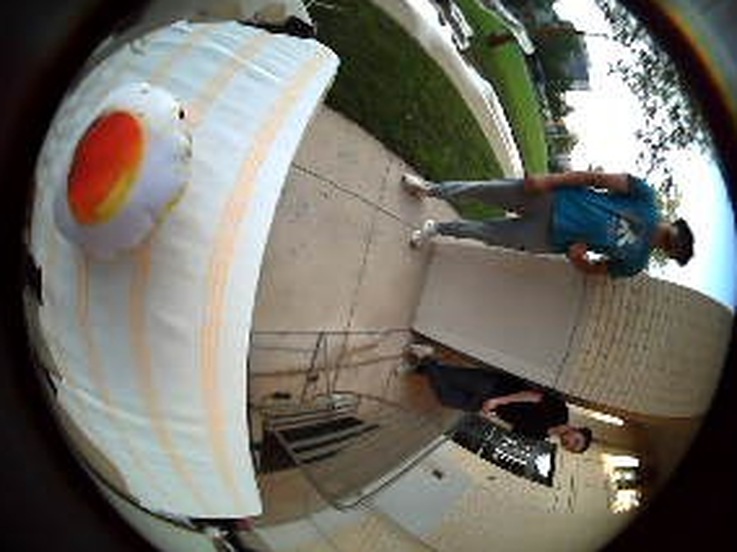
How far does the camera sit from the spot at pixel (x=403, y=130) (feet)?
3.7
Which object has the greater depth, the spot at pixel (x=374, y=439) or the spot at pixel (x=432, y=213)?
spot at pixel (x=432, y=213)
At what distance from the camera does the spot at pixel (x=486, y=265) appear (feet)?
4.0
